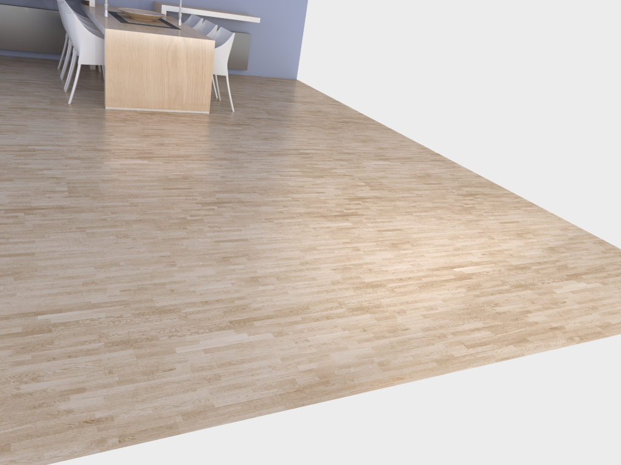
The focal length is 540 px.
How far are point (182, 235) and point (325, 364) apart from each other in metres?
1.23

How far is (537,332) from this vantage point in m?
2.63

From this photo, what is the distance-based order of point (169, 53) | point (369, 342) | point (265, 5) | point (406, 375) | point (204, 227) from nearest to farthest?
point (406, 375)
point (369, 342)
point (204, 227)
point (169, 53)
point (265, 5)

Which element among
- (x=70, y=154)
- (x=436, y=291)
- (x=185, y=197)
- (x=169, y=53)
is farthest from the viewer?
(x=169, y=53)

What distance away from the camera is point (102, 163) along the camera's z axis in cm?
377

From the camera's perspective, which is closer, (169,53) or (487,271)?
(487,271)

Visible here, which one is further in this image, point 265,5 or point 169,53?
point 265,5

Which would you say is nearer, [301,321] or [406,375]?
[406,375]

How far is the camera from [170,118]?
5093 mm

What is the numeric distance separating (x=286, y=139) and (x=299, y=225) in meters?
1.94

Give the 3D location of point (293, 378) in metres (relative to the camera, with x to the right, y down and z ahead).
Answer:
(-0.06, 0.56, 2.05)

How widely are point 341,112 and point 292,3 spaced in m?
2.24

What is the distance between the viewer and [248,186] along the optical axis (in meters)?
3.80

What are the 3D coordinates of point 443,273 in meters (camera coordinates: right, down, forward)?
(0.75, 0.24, 3.05)

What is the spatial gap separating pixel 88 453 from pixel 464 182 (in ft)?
12.7

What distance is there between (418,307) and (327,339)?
1.94 feet

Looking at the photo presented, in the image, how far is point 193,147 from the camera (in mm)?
4417

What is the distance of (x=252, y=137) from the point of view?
196 inches

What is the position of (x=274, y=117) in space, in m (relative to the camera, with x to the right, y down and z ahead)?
(-0.39, -1.25, 5.82)

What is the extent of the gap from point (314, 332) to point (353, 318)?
237 mm

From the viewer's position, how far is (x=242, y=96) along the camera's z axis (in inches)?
257

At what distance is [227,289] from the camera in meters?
2.54

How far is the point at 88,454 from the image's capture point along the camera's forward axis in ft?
5.24
